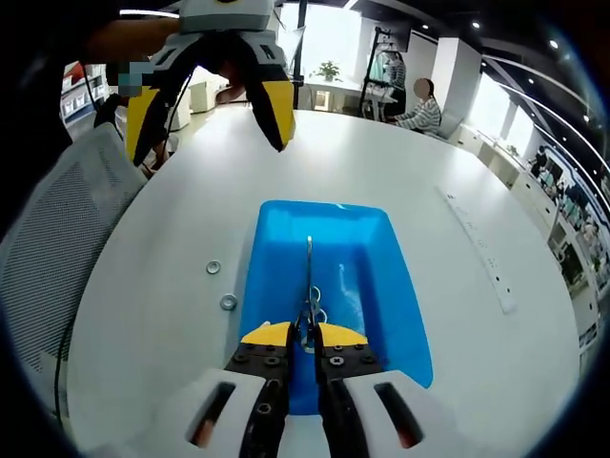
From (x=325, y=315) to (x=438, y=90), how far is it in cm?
443.9

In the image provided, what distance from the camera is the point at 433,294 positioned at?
7.44 inches

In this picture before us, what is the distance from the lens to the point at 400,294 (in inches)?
5.63

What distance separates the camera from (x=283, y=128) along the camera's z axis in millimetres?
113

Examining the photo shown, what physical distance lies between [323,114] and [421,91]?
5.163ft

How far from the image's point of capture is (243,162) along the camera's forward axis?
0.33m

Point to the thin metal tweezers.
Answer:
(309, 273)

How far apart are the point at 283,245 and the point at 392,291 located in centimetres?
11.7

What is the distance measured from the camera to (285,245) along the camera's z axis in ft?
0.69

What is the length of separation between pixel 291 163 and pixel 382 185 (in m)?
0.17

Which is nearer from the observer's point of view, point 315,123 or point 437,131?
point 315,123

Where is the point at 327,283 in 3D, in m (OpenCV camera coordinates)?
(0.020, 0.048, 0.188)

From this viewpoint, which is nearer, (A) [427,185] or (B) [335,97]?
(A) [427,185]

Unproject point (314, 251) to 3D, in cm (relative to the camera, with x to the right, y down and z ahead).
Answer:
(0.8, 1.9, 21.2)

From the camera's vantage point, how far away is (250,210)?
249 mm

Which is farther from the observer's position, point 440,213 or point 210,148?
point 210,148

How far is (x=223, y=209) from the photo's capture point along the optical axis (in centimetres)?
24.6

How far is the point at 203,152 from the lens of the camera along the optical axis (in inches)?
14.15
